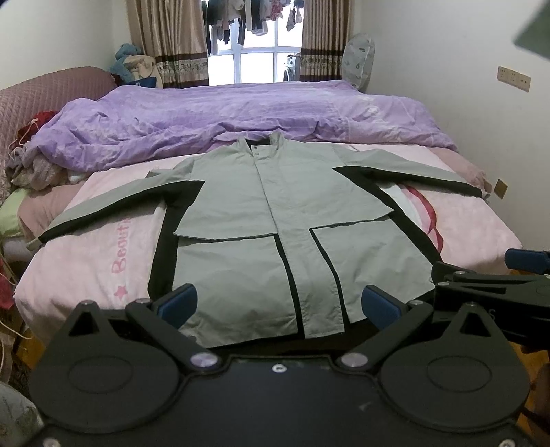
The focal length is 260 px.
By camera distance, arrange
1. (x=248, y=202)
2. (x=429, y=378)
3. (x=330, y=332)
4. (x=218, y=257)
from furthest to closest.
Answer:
(x=248, y=202), (x=218, y=257), (x=330, y=332), (x=429, y=378)

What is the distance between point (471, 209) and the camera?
0.557m

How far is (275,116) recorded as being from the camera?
91.9cm

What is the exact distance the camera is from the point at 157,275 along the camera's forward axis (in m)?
0.392

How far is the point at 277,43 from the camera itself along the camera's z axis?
128.47 inches

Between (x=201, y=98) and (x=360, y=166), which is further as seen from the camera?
(x=201, y=98)

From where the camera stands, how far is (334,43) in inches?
91.08

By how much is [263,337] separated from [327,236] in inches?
8.68

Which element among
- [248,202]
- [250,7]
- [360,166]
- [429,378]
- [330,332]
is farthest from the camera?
[250,7]

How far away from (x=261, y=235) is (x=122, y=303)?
279mm

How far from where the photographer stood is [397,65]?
1.841 meters

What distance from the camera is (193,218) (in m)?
0.510

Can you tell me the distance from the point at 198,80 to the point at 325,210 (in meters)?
2.441

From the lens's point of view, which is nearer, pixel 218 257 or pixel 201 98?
pixel 218 257

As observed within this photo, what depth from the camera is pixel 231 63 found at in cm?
352.4

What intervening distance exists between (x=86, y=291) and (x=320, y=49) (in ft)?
9.710

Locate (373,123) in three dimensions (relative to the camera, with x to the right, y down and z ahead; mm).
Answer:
(366, -396, 915)

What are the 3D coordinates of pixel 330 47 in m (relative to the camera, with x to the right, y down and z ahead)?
(0.553, -1.969, 2.335)

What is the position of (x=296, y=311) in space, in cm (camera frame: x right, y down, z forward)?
(2.2, 13.3, 37.2)

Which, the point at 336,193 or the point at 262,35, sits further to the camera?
the point at 262,35

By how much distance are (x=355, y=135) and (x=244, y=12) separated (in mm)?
2781

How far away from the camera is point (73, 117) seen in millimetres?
790

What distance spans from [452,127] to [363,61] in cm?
140.0
